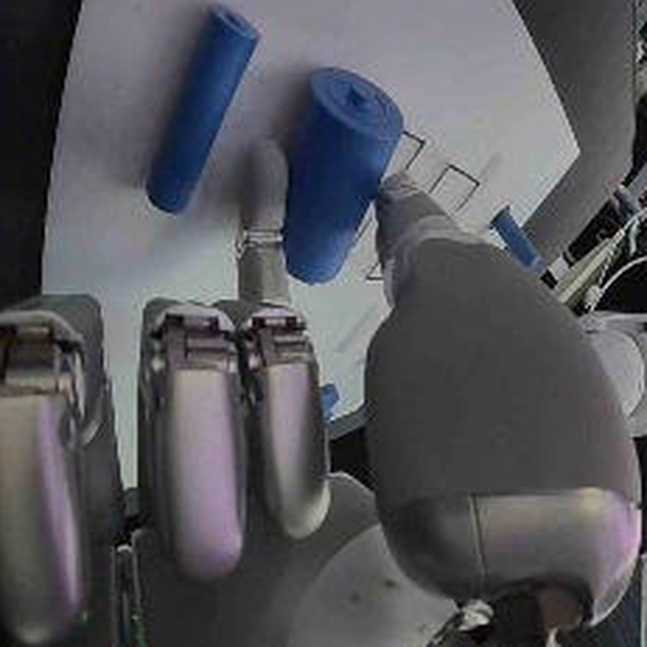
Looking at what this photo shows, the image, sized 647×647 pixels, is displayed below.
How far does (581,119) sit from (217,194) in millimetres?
311

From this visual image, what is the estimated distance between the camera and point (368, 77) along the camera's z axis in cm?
12.5

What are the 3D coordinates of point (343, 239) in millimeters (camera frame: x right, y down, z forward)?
(7, -23, 130)

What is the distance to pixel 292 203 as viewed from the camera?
4.92 inches

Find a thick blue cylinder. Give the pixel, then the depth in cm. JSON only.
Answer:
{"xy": [331, 172], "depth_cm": 11.2}

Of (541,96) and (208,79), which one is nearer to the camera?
(208,79)

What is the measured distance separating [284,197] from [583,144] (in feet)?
1.116

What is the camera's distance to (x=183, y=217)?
0.127 m

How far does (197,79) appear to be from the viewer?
8.4cm

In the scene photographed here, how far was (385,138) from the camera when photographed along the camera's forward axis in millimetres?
106

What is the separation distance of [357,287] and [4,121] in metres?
0.199

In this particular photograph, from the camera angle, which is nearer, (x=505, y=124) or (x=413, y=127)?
(x=413, y=127)

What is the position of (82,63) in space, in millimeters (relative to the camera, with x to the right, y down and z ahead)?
(-61, -50, 73)

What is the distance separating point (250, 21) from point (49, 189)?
0.074 meters

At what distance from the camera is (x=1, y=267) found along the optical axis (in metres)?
0.102

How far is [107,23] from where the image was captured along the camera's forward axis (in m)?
0.070

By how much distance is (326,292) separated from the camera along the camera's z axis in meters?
0.222

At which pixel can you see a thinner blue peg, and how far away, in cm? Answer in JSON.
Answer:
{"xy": [200, 107], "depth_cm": 8.8}

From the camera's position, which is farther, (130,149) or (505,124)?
(505,124)
